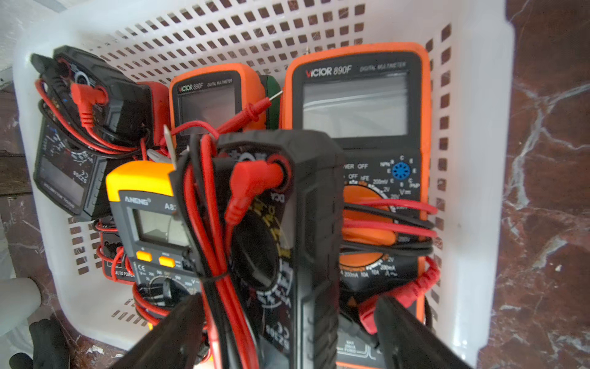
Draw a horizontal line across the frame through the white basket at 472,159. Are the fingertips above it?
no
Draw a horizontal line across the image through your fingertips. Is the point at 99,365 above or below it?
below
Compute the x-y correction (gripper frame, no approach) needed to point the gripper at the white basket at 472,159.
8.5 centimeters to the right / 5.5 centimeters up
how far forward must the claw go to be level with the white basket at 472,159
around 2.9 centimeters
